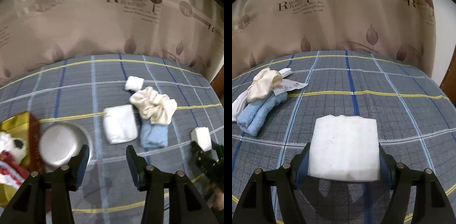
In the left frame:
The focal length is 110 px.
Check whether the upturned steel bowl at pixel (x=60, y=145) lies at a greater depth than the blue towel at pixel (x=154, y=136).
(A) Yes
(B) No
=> (B)
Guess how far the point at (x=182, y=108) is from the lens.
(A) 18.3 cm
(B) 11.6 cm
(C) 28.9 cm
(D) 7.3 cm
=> (C)
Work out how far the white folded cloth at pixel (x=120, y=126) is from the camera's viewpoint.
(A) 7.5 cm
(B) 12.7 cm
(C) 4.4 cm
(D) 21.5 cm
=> (D)
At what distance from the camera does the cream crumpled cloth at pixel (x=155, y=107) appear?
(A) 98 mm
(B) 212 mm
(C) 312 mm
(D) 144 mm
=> (B)
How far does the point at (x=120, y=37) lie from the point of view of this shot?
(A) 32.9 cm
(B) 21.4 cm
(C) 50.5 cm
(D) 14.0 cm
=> (A)
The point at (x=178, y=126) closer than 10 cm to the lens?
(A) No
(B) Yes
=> (A)
